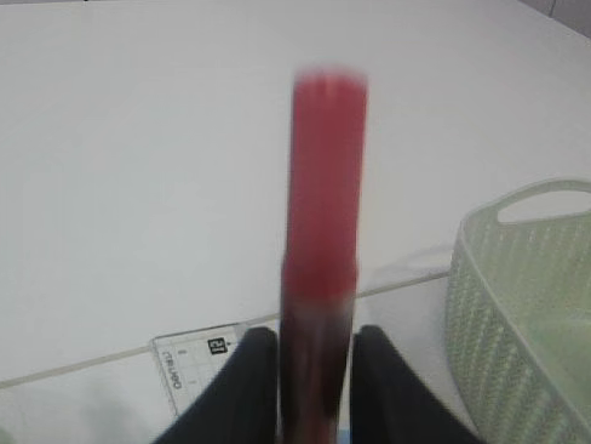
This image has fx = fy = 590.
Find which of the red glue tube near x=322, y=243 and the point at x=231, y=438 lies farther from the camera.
the red glue tube near x=322, y=243
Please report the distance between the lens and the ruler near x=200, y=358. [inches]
13.6 in
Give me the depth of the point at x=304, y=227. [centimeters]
9.9 cm
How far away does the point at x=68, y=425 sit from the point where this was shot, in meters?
0.308 m
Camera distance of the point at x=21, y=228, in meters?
0.421 m
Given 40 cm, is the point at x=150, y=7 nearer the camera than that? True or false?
false
